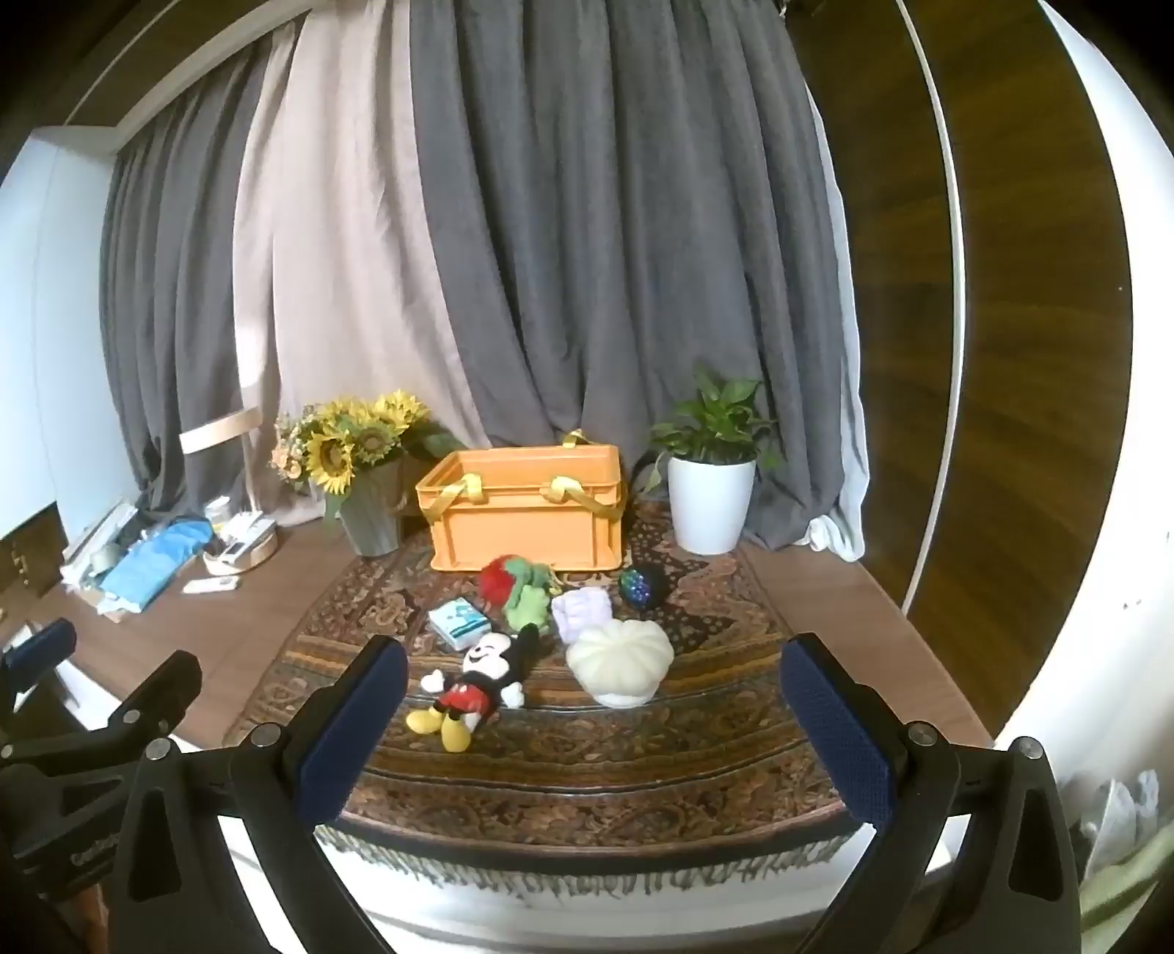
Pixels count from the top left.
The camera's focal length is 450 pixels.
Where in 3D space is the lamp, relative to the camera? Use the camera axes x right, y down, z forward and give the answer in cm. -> [-62.7, -13.5, 59.3]
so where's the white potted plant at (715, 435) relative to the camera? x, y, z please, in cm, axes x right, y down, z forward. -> [16.9, -9.6, 61.5]
